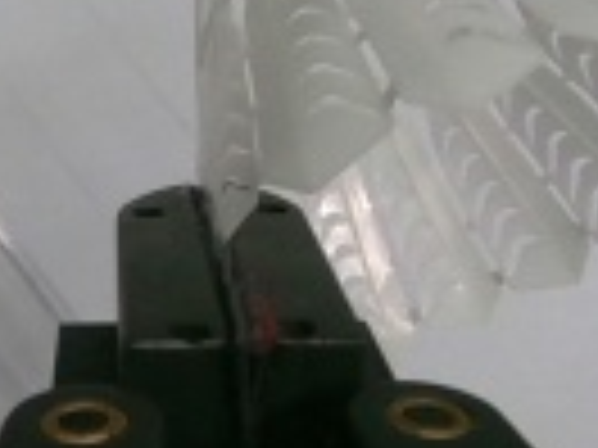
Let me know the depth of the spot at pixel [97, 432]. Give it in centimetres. about 7.5 centimeters
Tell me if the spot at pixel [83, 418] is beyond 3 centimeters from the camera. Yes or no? yes
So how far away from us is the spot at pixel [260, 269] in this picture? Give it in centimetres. about 10.0 centimeters
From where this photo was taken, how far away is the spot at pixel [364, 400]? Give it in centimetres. about 8.2 centimeters
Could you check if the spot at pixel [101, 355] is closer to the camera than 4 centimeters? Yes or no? no
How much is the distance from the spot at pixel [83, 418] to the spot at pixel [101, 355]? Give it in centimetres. about 1.8 centimeters
